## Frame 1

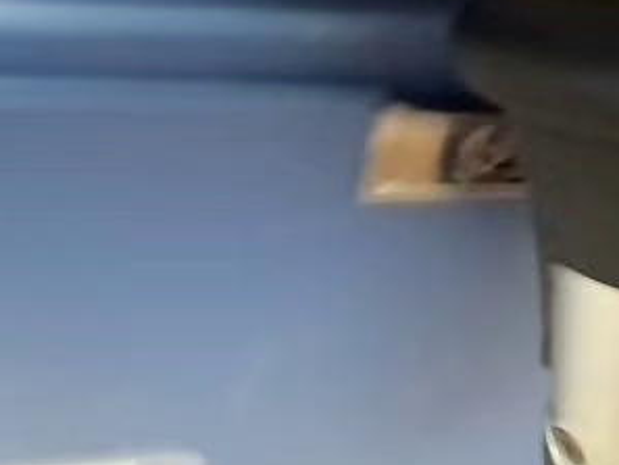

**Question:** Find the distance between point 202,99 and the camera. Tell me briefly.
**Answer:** Measured from the camera, point 202,99 is 2.7 in away.

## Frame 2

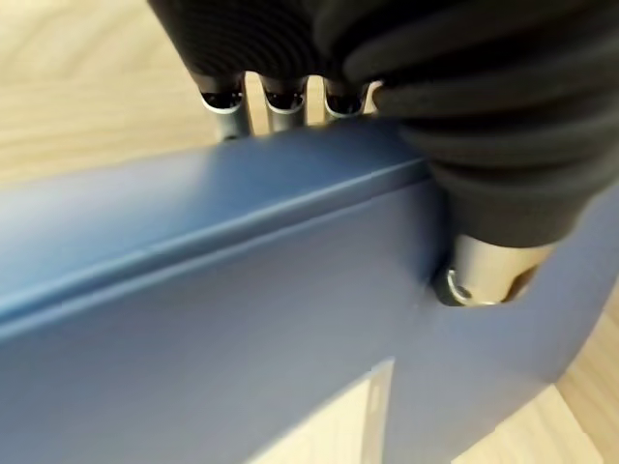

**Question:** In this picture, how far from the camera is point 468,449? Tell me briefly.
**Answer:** From the lens, point 468,449 is about 8.4 in away.

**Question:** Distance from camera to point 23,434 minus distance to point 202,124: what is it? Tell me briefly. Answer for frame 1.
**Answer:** Measured from the camera, point 23,434 sits behind point 202,124 by 1.2 in.

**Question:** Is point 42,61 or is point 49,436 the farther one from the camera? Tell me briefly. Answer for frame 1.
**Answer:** Comparing point 49,436 and point 42,61, the more distant object is point 49,436.

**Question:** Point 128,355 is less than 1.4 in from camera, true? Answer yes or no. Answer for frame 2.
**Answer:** no

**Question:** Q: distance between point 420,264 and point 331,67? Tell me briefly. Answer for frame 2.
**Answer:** The real-world distance between point 420,264 and point 331,67 is approximately 2.2 in.

